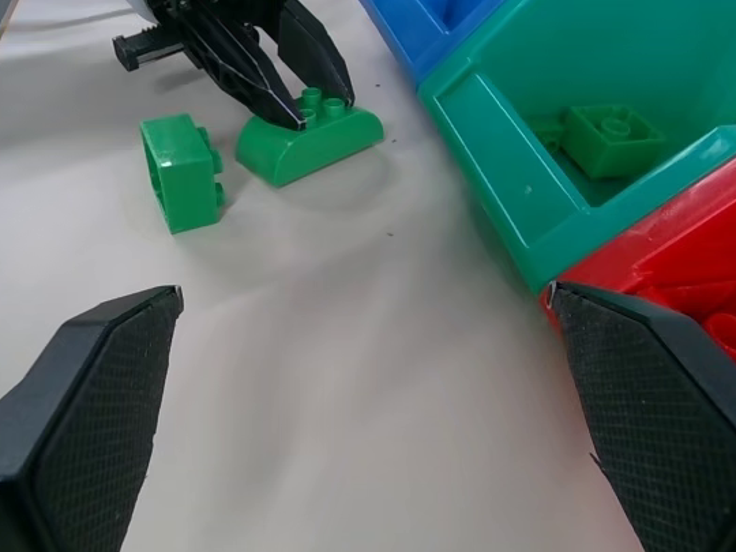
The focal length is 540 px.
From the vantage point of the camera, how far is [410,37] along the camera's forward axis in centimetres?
27.1

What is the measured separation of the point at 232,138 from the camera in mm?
258

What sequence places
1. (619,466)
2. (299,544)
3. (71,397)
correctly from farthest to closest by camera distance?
1. (299,544)
2. (619,466)
3. (71,397)

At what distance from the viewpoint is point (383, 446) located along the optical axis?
0.539ft

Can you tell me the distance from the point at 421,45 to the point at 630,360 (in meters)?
0.221

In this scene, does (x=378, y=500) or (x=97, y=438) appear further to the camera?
(x=378, y=500)

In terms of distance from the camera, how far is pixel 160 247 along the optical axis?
0.683 feet

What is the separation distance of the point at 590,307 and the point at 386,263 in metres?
0.126

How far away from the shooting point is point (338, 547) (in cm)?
14.4

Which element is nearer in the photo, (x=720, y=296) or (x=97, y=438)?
(x=97, y=438)

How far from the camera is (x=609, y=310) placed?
8.7cm

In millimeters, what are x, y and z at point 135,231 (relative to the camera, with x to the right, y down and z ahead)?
(-94, -18, 213)

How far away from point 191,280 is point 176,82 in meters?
0.144

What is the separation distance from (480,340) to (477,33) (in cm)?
13.0

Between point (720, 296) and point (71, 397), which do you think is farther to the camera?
point (720, 296)

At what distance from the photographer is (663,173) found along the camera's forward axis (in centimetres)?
15.9

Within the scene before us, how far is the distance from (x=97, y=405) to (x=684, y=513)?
74 millimetres

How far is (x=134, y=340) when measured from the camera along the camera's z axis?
7.8 centimetres

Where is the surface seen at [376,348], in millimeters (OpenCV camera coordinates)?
(3, 25, 188)

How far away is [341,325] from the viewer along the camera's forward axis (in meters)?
0.193

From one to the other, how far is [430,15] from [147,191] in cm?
16.1

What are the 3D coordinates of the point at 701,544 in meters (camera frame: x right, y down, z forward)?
(0.039, 0.032, 0.066)

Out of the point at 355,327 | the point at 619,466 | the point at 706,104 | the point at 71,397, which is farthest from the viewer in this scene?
the point at 706,104
